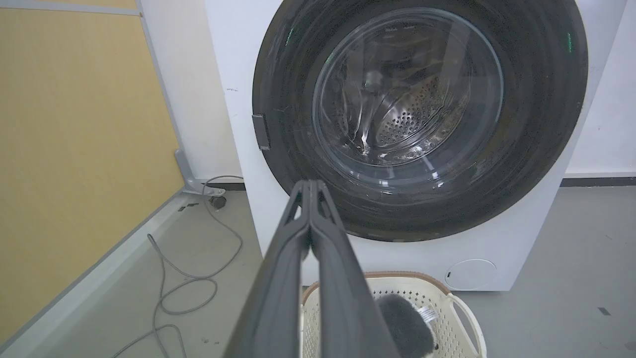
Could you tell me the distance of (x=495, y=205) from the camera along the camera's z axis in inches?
16.46

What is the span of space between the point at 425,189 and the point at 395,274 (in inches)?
7.77

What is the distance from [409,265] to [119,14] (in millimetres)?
1140

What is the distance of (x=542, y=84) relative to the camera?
1.076 feet

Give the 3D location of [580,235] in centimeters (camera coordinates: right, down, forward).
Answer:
(85.3, 20.2, 73.2)

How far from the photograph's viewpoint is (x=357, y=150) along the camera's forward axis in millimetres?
484

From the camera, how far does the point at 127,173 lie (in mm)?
831

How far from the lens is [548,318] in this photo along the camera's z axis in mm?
532

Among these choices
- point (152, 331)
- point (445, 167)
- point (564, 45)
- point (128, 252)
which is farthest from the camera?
point (128, 252)

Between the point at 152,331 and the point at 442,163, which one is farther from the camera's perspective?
the point at 152,331

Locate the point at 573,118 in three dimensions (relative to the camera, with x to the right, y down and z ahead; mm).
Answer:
(375, -79, 332)

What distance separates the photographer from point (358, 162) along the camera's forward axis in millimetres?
491

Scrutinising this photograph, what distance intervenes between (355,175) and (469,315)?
0.311 metres

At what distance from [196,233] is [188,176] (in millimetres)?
308

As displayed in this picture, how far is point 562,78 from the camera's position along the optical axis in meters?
0.315

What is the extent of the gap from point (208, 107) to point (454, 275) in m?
1.028

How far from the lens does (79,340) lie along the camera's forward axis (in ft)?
1.947

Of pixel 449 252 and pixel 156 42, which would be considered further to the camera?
pixel 156 42

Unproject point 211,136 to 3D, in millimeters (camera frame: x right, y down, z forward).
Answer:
(-458, -161, 1070)

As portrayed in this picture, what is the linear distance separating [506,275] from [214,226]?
3.121 feet

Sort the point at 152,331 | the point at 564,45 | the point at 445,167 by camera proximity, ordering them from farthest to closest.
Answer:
the point at 152,331 > the point at 445,167 > the point at 564,45

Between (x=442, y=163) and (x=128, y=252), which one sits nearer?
(x=442, y=163)

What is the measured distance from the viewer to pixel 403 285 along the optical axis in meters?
0.513
